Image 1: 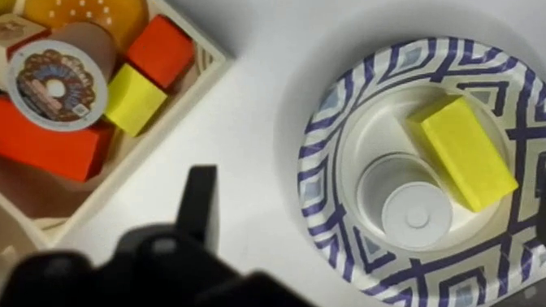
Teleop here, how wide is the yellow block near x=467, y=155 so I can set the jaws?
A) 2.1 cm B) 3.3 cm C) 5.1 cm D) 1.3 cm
B
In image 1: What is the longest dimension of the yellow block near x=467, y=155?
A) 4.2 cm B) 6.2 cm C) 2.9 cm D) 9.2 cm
B
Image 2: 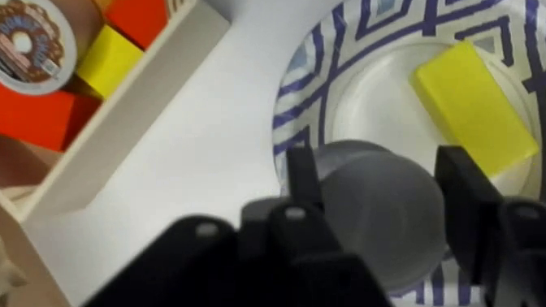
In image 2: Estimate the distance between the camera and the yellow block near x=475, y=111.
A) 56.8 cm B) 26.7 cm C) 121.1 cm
B
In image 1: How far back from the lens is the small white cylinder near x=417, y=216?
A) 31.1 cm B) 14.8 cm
A
